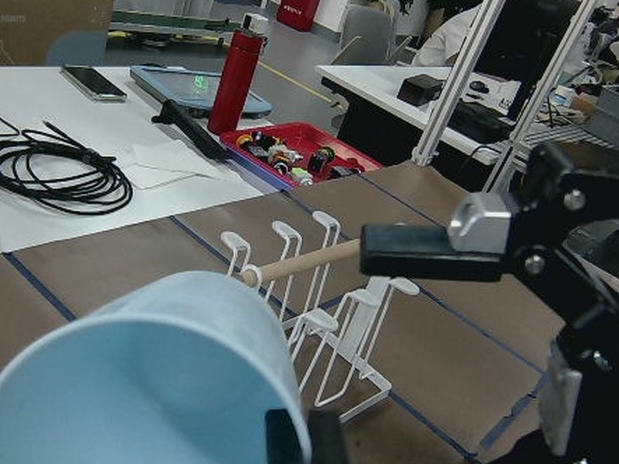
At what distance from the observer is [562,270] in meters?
0.195

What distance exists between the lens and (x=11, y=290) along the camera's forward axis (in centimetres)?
63.6

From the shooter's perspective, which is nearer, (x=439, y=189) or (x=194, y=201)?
(x=194, y=201)

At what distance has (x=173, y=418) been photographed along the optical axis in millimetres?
212

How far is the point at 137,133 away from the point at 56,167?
0.245 metres

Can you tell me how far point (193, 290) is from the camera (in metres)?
0.194

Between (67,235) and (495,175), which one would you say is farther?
(495,175)

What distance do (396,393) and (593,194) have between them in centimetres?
56.2

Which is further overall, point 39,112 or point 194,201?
point 39,112

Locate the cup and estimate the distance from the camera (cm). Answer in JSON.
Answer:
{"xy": [140, 396], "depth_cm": 20.7}

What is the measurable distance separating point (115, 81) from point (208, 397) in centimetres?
134.4

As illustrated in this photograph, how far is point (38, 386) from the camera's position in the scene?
0.555 ft

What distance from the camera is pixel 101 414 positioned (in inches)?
7.57

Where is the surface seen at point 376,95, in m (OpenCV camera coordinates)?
(0.215, -0.440, 2.095)

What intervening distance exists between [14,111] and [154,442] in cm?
110.0

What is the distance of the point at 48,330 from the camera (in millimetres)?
608

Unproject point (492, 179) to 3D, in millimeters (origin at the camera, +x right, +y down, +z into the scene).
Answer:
(509, -147, 1841)

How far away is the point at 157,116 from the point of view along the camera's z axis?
1.325m
